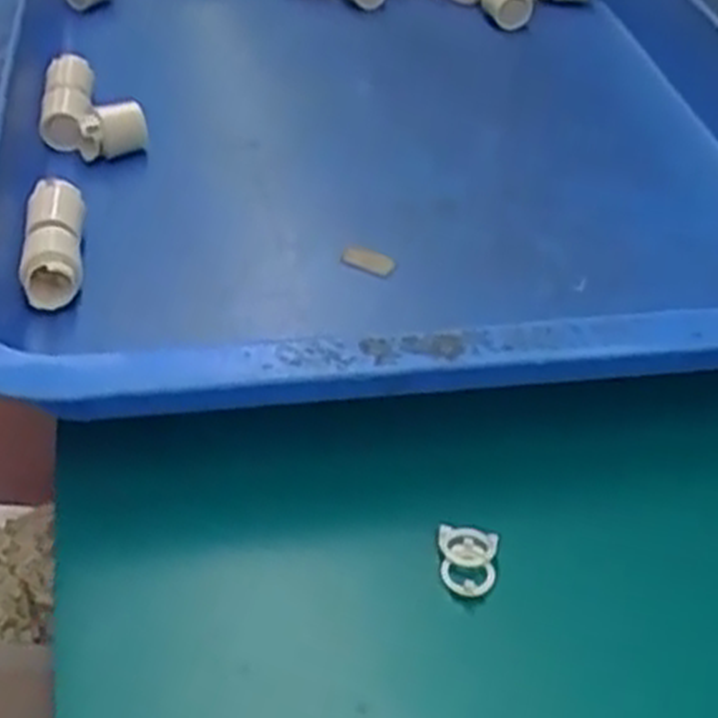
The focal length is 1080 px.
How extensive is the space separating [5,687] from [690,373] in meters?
0.49

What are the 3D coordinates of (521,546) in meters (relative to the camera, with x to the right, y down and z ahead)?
(0.049, 0.057, 0.335)

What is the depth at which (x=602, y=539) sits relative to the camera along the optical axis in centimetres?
33.6

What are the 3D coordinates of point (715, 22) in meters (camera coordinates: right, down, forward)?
(0.163, -0.154, 0.496)

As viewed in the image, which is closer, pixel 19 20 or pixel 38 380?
pixel 38 380

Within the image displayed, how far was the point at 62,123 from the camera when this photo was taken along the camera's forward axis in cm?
44.6

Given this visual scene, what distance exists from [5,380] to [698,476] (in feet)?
0.69

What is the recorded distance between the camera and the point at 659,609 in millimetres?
331

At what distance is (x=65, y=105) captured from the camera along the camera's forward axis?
45.1 centimetres

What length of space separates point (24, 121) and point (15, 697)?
1.284 ft

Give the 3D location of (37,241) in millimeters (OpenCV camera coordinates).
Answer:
(-116, -42, 387)

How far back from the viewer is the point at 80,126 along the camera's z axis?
438 millimetres

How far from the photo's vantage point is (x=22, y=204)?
39.8 centimetres

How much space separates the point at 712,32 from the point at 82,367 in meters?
0.34

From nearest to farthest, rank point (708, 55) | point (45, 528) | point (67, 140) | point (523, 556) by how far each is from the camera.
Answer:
point (523, 556), point (67, 140), point (708, 55), point (45, 528)

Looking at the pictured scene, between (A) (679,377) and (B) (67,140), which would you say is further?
(B) (67,140)

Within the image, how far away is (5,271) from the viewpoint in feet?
1.21

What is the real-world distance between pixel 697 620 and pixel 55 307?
234mm

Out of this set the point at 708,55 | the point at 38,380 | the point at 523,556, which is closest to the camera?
the point at 38,380

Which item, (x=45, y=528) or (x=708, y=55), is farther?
(x=45, y=528)

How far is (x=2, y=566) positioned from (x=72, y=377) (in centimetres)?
86.6

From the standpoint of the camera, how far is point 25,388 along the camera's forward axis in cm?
30.5

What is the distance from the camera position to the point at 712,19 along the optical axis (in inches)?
19.61
